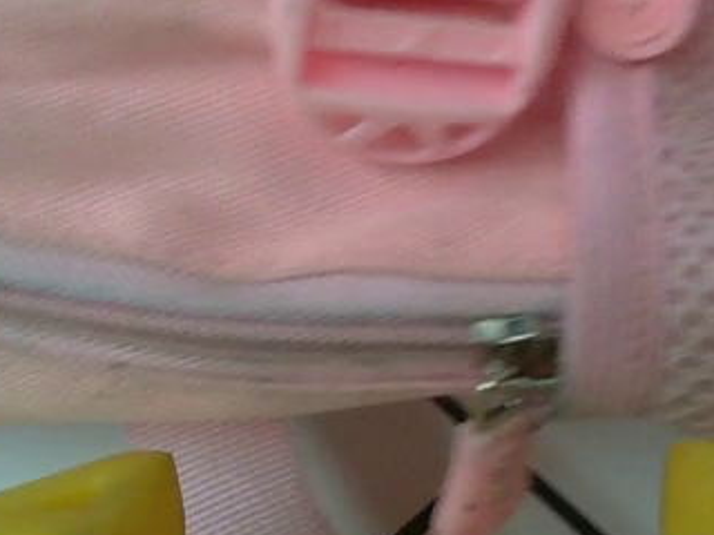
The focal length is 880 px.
(1) Would a gripper starting at the left edge of the image have more or less risk of hitting the backpack near [230, 30] than one at the right edge?
Solution: more
(2) Say the backpack near [230, 30] is blown rightward. Does it drift toward the middle or the edge of the image?
Solution: the middle
